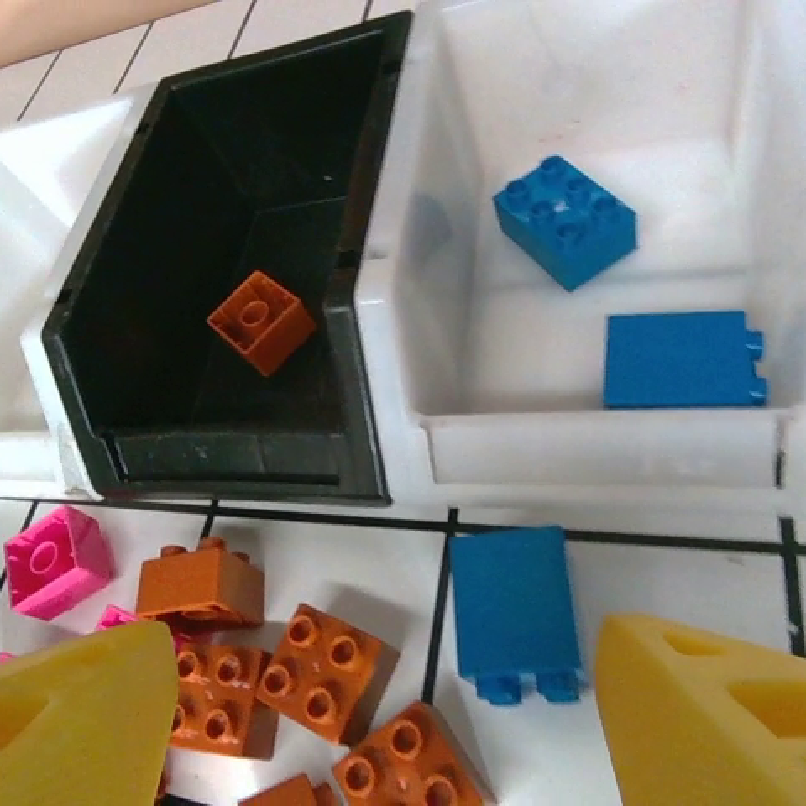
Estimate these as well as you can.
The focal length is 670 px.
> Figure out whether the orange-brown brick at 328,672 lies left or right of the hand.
Left
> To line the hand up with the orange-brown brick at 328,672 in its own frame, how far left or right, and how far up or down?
Left 1.4 cm; down 8.6 cm
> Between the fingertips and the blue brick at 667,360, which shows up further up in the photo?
The blue brick at 667,360
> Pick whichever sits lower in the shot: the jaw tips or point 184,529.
The jaw tips
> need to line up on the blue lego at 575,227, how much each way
Right 7.3 cm; up 2.5 cm
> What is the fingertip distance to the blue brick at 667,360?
13.7 cm
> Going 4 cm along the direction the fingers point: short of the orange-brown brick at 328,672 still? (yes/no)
Yes
